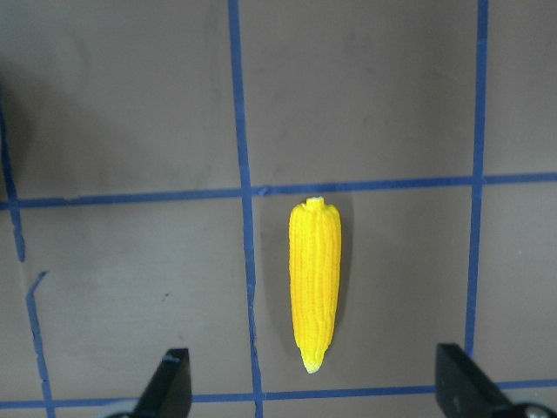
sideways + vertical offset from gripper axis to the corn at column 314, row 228 0.018 m right and 0.018 m up, then it's aligned.
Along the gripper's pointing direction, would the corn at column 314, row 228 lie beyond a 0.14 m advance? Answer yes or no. yes
